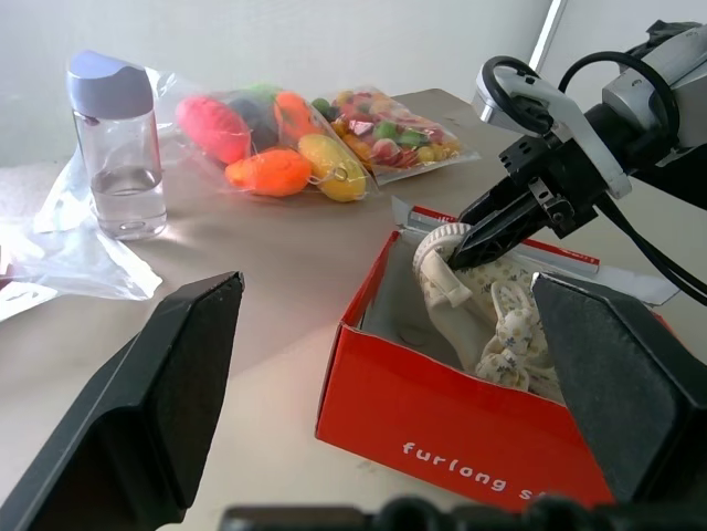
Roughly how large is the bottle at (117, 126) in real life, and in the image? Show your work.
Actual size ≈ 13.2 cm
Edges: (102, 55), (141, 238)
Apparent size = √((141 − 102)² + (238 − 55)²) = 187 px
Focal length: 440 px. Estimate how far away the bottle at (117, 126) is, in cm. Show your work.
Depth = focal length × actual size / apparent size = 440 × 13.2 / 187 = 31.1 cm
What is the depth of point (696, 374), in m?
0.06
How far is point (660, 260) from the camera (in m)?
0.27
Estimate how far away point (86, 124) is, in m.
0.30
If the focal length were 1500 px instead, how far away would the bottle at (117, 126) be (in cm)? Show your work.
Depth = focal length × actual size / apparent size = 1500 × 13.2 / 187 = 105.9 cm
